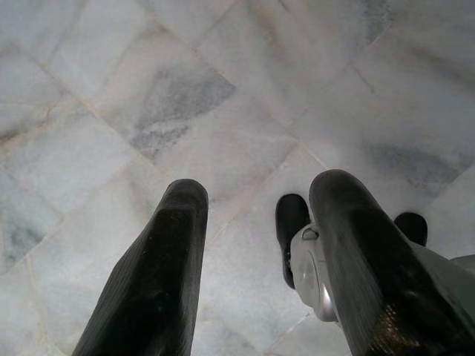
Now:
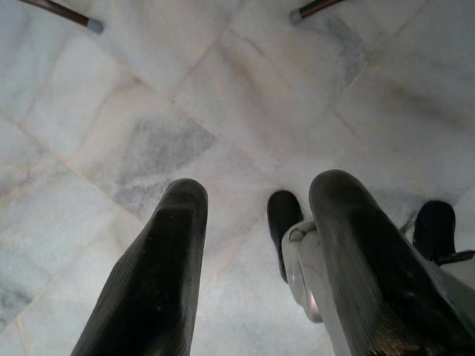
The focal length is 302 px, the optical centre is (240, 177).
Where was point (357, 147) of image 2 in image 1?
[375, 104]
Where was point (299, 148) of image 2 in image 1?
[317, 103]
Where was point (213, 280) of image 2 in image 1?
[223, 229]
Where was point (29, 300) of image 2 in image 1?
[39, 238]
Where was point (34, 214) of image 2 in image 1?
[51, 154]
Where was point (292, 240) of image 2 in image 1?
moved
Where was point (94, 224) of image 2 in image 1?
[109, 167]
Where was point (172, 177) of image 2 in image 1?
[190, 124]
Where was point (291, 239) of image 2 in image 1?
moved
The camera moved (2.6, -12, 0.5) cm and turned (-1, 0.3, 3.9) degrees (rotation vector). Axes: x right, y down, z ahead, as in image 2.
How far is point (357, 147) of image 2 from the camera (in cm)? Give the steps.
Match in image 1: (375, 104)
Lens distortion: small
With the camera's turn undone = (375, 104) rotated by (1, -0.3, -3.9) degrees = (368, 90)
Parallax in y = 90 − 147 = -57 px
Pixels from centre = 90 − 177 = -87 px
Depth = (focal length × move down − pixels from centre × move ahead) ÷ parallax = (302 × (-12) − (-87) × 0.5) ÷ (-57) = (-3624 − (-43.5)) ÷ (-57) = -3580.5 ÷ (-57) = 62.8 cm
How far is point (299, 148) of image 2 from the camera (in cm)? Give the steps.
Match in image 1: (317, 103)
Lens distortion: small
With the camera's turn undone = (317, 103) rotated by (1, -0.3, -3.9) degrees = (310, 92)
Parallax in y = 92 − 148 = -56 px
Pixels from centre = 92 − 177 = -85 px
Depth = (focal length × move down − pixels from centre × move ahead) ÷ parallax = (302 × (-12) − (-85) × 0.5) ÷ (-56) = (-3624 − (-42.5)) ÷ (-56) = -3581.5 ÷ (-56) = 64.0 cm
